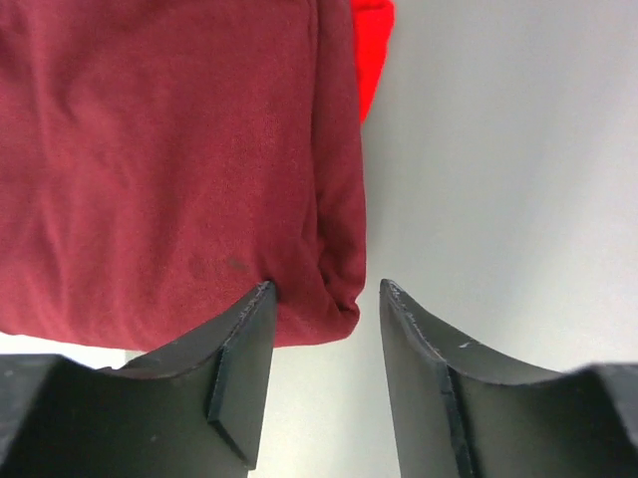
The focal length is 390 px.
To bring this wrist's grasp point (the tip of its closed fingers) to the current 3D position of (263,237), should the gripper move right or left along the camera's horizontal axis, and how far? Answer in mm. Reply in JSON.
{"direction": "left", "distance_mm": 23}

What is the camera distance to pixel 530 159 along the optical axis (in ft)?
0.567

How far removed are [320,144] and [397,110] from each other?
0.057 metres

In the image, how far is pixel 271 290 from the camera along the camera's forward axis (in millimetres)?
136

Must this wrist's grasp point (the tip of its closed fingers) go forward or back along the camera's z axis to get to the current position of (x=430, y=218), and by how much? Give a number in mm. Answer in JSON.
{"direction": "forward", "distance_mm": 44}

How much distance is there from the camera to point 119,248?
165 mm

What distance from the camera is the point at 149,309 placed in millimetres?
162

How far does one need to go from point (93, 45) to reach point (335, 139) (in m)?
0.104

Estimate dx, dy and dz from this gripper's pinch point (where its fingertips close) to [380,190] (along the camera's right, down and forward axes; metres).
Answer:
(0.028, -0.044, 0.049)

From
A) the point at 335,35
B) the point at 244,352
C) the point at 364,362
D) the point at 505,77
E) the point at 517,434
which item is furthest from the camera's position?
the point at 364,362

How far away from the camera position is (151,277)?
16.1 centimetres

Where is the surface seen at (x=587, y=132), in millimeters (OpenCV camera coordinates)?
(112, -45, 164)

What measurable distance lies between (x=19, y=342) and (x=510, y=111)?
0.344 m

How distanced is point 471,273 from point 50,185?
0.203m

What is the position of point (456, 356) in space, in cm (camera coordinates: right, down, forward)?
(2.6, 2.3, 7.7)

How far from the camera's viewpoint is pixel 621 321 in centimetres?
17.6

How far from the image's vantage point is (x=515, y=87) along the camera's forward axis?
16.8 centimetres

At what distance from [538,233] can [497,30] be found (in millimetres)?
92

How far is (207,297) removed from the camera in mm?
155

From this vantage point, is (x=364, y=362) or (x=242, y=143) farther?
(x=364, y=362)

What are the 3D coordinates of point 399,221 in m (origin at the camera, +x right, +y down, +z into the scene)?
(0.038, -0.009, 0.198)

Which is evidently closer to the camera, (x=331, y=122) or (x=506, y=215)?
(x=331, y=122)

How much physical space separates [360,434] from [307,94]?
0.654 ft

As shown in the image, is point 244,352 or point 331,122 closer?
point 244,352

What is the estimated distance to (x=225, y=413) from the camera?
0.258ft

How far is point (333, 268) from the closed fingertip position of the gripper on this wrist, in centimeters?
1.4

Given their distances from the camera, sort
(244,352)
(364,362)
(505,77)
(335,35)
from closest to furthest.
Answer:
(244,352) < (335,35) < (505,77) < (364,362)
